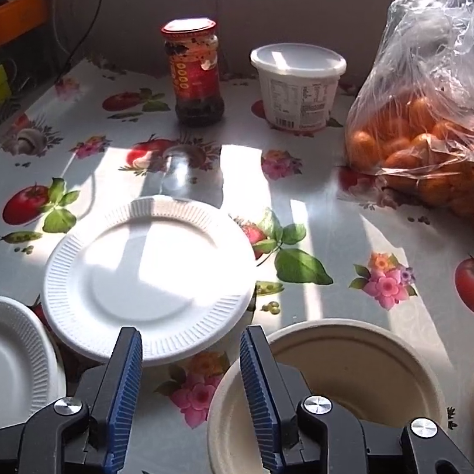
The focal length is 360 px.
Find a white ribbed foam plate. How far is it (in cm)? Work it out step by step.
Position in the image: (160, 265)
Endpoints: (48, 317), (249, 247)
Size in the image = sqrt((249 - 48)^2 + (317 - 247)^2) = 213 px
True size: about 17.3 cm
Distance from the camera = focal length * true size / size in the image = 360 * 17.3 / 213 = 29.2 cm
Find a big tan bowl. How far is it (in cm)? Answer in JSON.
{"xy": [352, 362], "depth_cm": 19.7}
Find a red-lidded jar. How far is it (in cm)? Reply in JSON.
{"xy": [189, 38], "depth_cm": 36.6}
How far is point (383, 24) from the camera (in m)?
0.427
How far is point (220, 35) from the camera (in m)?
0.553
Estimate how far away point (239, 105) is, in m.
0.486
